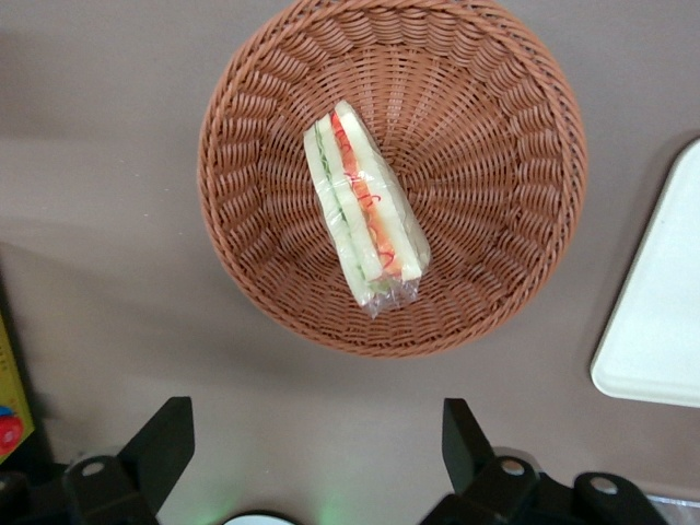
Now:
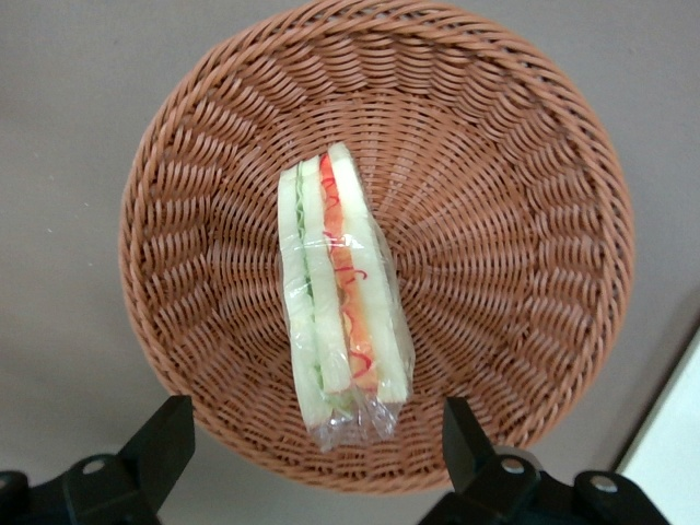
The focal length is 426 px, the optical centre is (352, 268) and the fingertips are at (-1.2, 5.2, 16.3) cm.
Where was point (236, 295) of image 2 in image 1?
[292, 233]
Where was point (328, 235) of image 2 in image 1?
[348, 175]
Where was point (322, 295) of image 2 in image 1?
[352, 218]
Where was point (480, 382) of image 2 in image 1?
[490, 260]
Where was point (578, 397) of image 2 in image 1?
[561, 255]
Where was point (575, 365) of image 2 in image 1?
[555, 232]
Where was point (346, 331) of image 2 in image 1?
[373, 240]
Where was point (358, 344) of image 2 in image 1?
[382, 246]
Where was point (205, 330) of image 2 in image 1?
[275, 263]
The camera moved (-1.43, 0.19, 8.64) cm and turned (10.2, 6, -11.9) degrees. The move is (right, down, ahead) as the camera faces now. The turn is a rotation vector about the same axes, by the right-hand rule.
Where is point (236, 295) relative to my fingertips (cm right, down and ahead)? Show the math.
Match in image 1: (292, 233)
Lens distortion: small, but the point shifts too little to triangulate reliably
Estimated depth ≈ 29.5 cm
Right of the camera = (x - centre x) · depth / focal length = (236 - 352) · 29.5 / 426 = -8.0 cm
Down from the camera = (y - centre y) · depth / focal length = (295 - 268) · 29.5 / 426 = 1.9 cm
From the fingertips = (right, down, depth) - fingertips = (-8.0, 1.9, 29.5) - (-1.2, 5.2, 16.3) = (-6.8, -3.3, 13.2) cm
Is that point where the fingertips would close? no
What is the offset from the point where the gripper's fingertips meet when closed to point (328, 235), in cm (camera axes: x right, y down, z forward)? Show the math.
Match in image 1: (348, 175)
Lens distortion: small
Corrected for the turn = (348, 175) rotated by (-10.2, -6, 11.9) degrees = (315, 248)
Disparity in x = 315 - 328 = -13 px
Pixels from centre = 315 - 352 = -37 px
Depth = (focal length · move right - pixels from centre · move ahead) / disparity = (426 · (-1.43) - (-37) · 8.64) / (-13) = (-609.18 - (-319.68)) / (-13) = -289.5 / (-13) = 22.3 cm
Right of the camera = (x - centre x) · depth / focal length = (328 - 352) · 22.3 / 426 = -1.3 cm
Down from the camera = (y - centre y) · depth / focal length = (235 - 268) · 22.3 / 426 = -1.7 cm
From the fingertips = (right, down, depth) - fingertips = (-1.3, -1.7, 22.3) - (-1.2, 5.2, 16.3) = (-0.1, -6.9, 6.0) cm
Is that point where the fingertips would close? no
